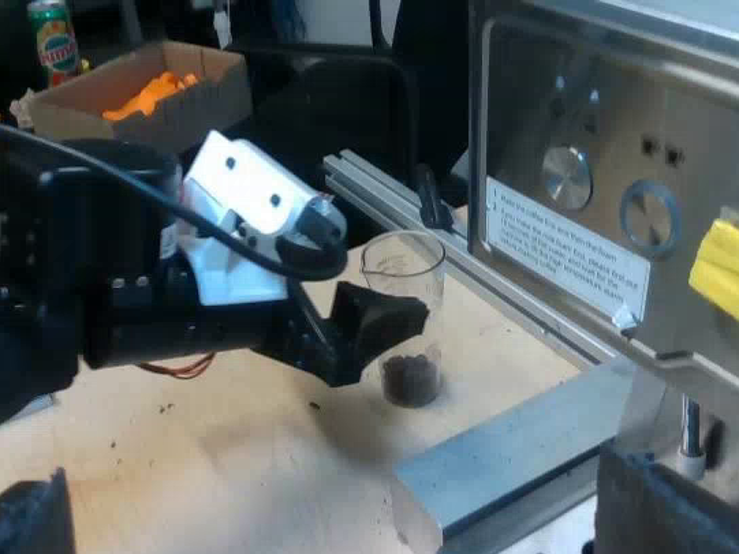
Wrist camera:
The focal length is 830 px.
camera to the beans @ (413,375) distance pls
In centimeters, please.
54.9 cm
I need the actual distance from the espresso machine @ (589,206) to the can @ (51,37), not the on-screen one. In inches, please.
41.0 in
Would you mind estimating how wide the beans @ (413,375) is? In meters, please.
0.040 m
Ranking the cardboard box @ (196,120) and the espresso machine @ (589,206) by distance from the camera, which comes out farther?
the cardboard box
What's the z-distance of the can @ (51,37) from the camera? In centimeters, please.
110.7 cm
